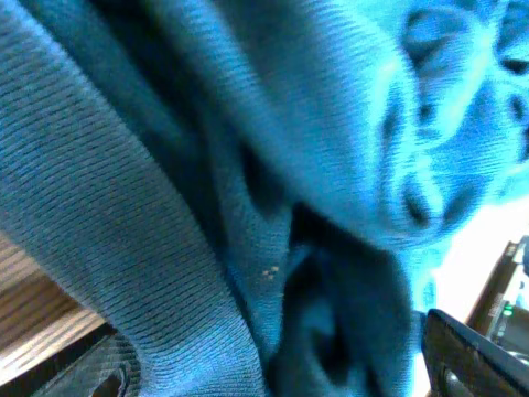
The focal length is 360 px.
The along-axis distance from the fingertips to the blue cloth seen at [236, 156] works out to 0.7 cm.
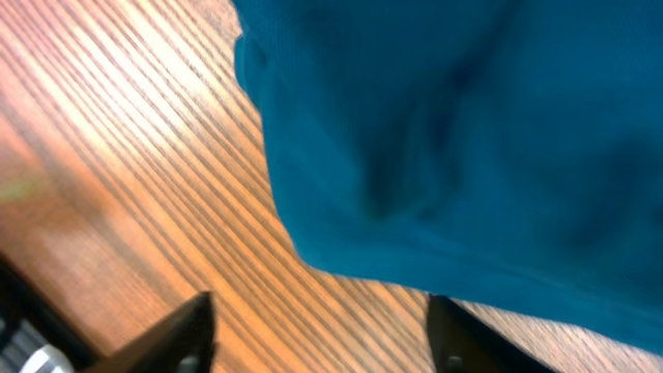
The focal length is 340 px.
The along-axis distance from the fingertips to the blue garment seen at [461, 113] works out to 6.5 cm.
